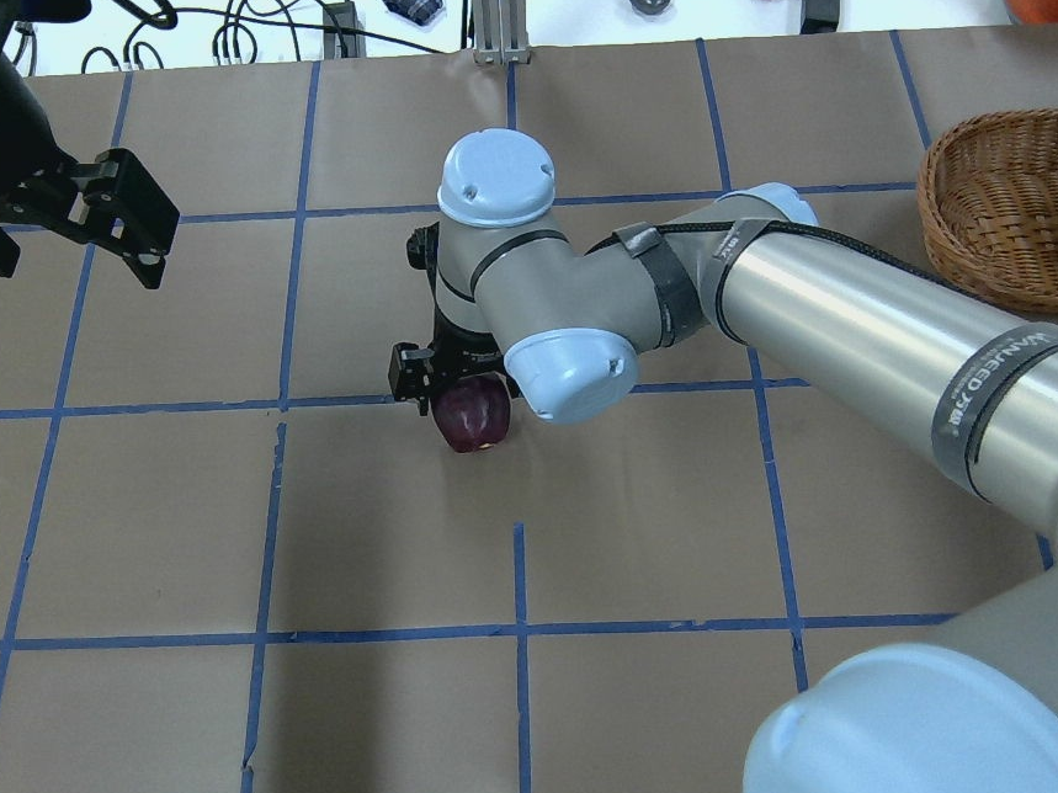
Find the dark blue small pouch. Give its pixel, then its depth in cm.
(413, 1), 120.9 cm
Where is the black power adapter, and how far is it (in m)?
(819, 8), 1.154 m
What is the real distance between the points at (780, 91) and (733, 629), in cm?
64.6
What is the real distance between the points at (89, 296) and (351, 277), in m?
0.296
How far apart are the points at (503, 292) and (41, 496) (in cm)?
58.3
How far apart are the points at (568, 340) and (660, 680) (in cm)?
38.3
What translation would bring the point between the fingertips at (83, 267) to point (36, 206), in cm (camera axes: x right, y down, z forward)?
1.8, -1.7, -8.7
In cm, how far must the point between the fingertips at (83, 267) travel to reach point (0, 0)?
17.6
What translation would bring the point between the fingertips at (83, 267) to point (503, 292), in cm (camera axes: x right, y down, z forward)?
25.5, 1.1, 3.2
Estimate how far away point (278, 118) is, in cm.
105.3
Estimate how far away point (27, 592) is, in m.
0.828
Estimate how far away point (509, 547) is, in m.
0.819
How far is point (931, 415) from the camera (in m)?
0.375
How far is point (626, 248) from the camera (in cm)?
55.5
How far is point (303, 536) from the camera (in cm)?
83.3
